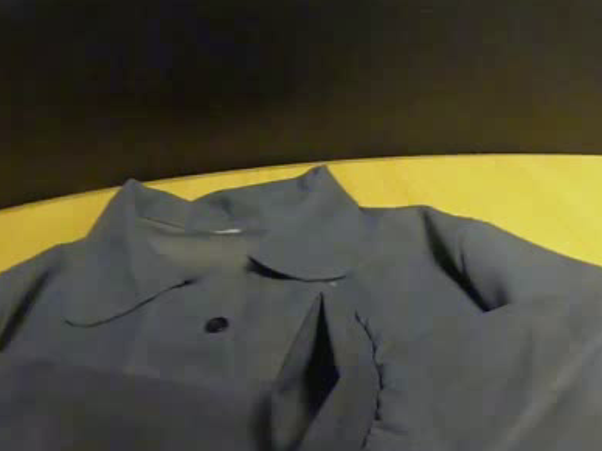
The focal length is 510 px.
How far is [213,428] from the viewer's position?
0.202 m

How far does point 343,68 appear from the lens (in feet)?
1.352

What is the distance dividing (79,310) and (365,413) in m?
0.206

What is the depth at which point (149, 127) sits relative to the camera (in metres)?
0.434

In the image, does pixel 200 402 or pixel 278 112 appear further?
pixel 278 112

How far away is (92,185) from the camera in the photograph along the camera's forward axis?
1.546 feet

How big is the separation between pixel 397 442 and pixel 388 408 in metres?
0.017

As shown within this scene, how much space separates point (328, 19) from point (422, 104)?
0.132 m

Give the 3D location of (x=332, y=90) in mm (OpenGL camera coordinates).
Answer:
(21, 135, -427)

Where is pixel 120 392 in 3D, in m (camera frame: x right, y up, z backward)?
(-0.097, -0.088, -0.229)

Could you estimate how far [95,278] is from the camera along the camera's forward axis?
1.076 ft

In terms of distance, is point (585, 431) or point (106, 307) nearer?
point (585, 431)

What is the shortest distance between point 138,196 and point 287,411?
26.5cm

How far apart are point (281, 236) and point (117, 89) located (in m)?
0.216

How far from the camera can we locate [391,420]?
0.604ft

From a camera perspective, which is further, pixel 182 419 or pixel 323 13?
pixel 323 13

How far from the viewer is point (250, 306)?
28.8 centimetres

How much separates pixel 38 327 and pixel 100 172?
217 millimetres

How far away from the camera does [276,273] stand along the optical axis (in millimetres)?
317

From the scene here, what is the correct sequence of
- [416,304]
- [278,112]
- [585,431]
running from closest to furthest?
[585,431], [416,304], [278,112]

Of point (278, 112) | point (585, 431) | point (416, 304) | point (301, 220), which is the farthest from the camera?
point (278, 112)

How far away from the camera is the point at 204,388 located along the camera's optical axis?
22.6 centimetres

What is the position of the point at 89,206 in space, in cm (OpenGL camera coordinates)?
(-20.8, 2.9, -45.5)
